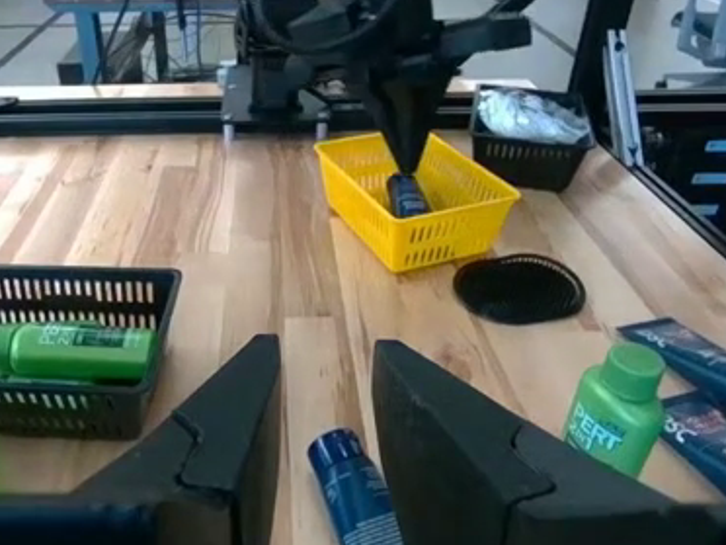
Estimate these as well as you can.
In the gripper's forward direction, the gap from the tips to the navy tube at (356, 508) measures 6 in.
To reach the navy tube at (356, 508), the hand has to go right.
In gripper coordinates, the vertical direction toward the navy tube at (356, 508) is down.
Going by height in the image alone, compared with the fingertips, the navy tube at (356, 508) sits lower.
